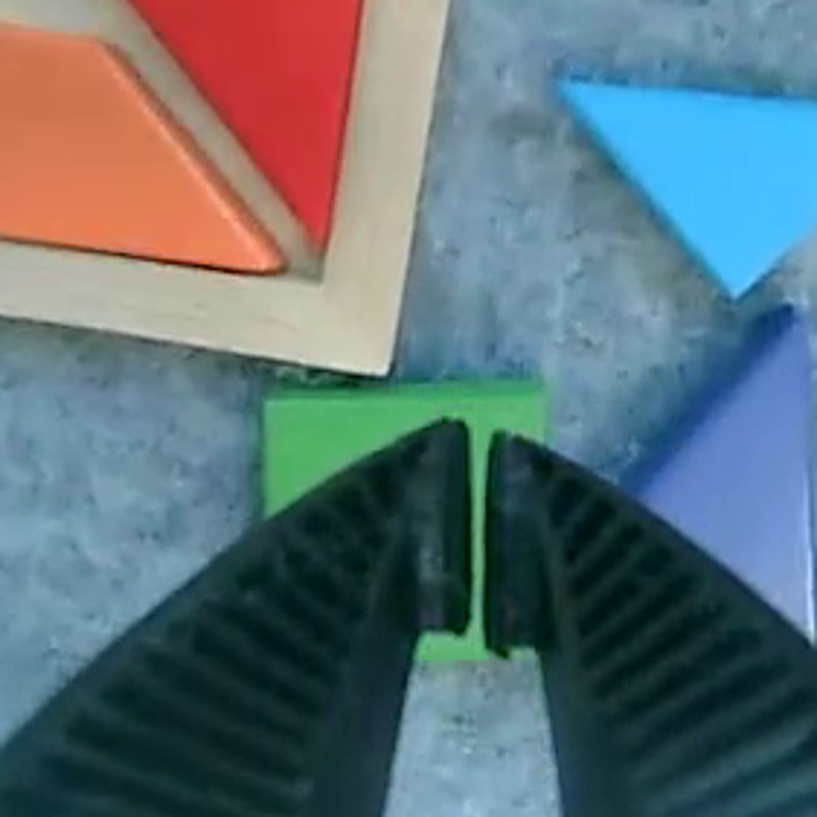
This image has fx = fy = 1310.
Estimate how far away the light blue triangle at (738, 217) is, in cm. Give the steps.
Real span: about 2.5 cm
Opposite edges: (732, 295), (749, 95)
Apparent span = sqrt((749 - 732)^2 + (295 - 95)^2) = 201 px
Distance from the camera = focal length * real span / apparent span = 1310 * 2.5 / 201 = 16.3 cm
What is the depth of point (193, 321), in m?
0.159
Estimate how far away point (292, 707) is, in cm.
8.9
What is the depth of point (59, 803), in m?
0.078
